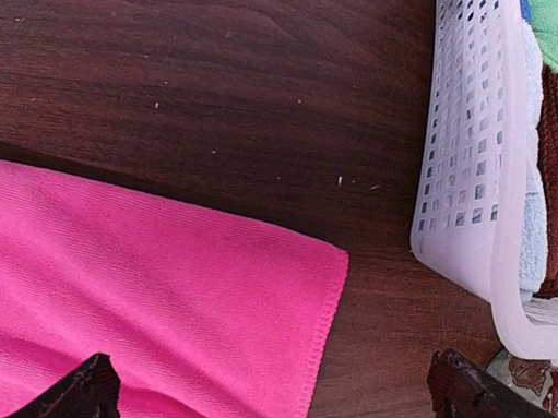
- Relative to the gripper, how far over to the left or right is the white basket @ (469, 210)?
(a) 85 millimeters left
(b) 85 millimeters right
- (b)
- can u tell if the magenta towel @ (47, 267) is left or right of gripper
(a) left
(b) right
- (a)
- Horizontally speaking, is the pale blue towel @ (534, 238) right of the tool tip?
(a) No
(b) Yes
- (b)
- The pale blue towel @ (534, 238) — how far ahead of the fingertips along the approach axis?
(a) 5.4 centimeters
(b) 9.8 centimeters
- (a)
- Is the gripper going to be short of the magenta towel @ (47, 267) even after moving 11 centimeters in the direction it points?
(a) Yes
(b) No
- (b)
